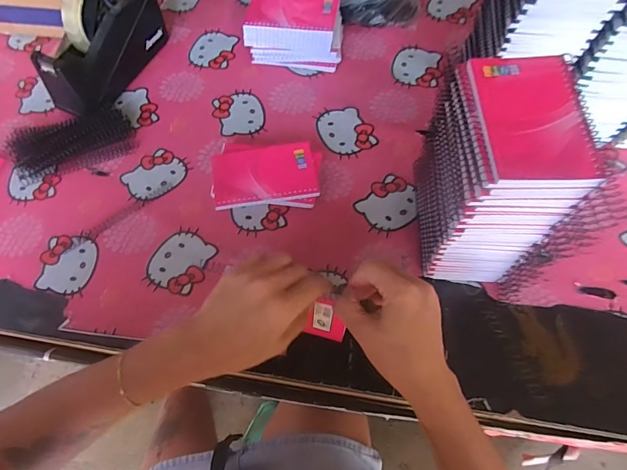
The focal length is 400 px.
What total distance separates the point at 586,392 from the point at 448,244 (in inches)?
8.61

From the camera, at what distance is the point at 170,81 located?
24.92 inches

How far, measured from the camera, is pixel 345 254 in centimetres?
49.9

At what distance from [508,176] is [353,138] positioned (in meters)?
0.290

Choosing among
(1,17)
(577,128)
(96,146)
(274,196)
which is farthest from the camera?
(1,17)

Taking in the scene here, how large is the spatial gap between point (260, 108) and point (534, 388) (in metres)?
0.501

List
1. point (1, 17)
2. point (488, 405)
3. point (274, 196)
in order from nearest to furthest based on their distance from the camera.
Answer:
point (488, 405) < point (274, 196) < point (1, 17)

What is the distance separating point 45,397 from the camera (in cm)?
31.5

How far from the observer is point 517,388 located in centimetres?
43.6

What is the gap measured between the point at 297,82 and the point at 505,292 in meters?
0.418

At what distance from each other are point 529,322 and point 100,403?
44.9 cm

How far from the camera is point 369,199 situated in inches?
21.26

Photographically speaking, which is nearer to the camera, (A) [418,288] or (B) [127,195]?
(A) [418,288]

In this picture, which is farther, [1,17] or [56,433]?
[1,17]

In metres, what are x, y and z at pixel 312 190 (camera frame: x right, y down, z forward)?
(-0.004, -0.054, 0.511)

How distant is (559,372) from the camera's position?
44.6 centimetres

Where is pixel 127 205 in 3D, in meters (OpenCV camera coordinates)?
(-0.250, -0.038, 0.519)

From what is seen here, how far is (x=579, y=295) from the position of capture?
0.485 m

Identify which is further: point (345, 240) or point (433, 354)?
point (345, 240)

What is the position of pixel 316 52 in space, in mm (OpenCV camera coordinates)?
(1, -272, 633)

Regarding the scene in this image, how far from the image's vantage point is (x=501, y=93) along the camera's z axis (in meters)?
0.370

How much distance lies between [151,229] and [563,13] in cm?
51.3

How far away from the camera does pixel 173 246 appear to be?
19.54 inches
